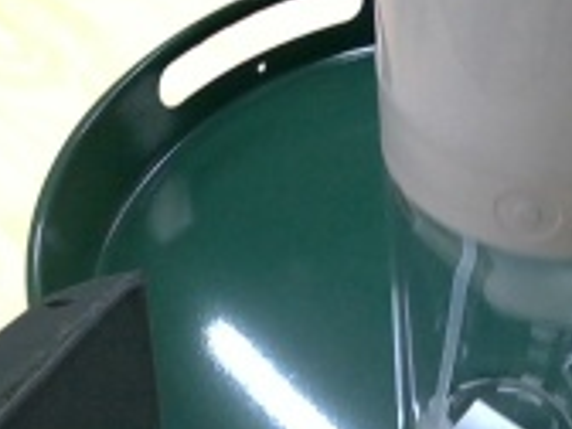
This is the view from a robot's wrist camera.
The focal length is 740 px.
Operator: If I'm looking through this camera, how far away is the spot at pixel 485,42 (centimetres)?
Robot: approximately 8.9 cm
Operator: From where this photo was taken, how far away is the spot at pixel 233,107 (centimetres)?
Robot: approximately 34.3 cm
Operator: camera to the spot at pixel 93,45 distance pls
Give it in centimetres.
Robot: approximately 40.7 cm
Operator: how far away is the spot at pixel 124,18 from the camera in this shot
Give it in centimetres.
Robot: approximately 42.5 cm
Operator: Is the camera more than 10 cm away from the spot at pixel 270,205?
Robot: yes
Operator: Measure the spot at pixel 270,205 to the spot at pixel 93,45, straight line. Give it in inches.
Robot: approximately 6.5 in
